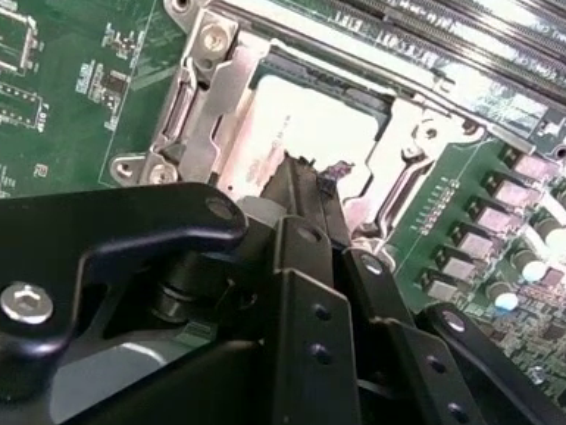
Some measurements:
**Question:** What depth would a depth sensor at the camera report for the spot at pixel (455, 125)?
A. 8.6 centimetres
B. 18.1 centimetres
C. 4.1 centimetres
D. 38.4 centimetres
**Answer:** B

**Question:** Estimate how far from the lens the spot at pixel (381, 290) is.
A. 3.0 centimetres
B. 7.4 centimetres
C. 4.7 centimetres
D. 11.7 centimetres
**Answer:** D

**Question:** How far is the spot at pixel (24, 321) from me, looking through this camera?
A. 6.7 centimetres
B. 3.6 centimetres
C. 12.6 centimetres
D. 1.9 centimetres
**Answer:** A

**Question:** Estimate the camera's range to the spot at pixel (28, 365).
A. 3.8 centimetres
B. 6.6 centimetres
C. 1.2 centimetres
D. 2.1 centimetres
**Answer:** B

